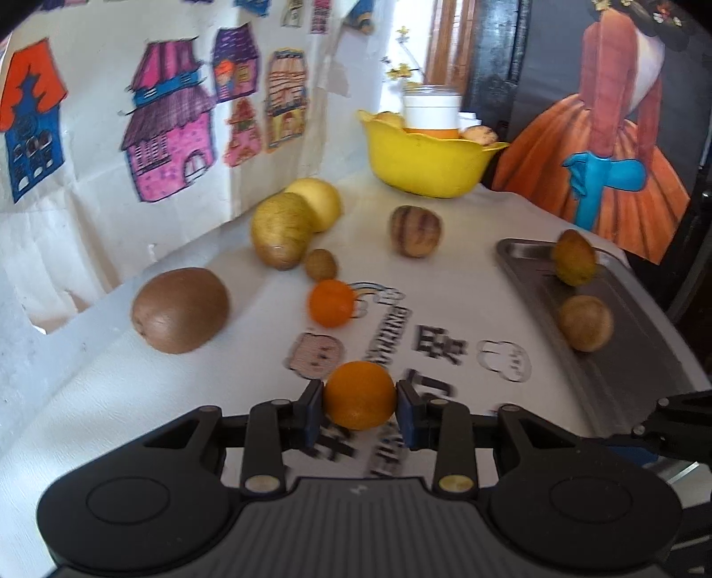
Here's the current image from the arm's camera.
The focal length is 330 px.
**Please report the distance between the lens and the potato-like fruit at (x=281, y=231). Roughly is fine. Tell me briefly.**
Its depth is about 24 cm.

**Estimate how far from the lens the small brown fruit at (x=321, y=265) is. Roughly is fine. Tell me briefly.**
25 cm or so.

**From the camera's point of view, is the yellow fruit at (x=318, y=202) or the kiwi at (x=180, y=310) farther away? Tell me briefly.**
The yellow fruit is the more distant one.

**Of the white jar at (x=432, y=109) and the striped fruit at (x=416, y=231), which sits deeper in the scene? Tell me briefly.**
Probably the white jar.

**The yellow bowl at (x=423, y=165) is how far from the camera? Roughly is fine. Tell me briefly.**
Estimated at 38 cm.

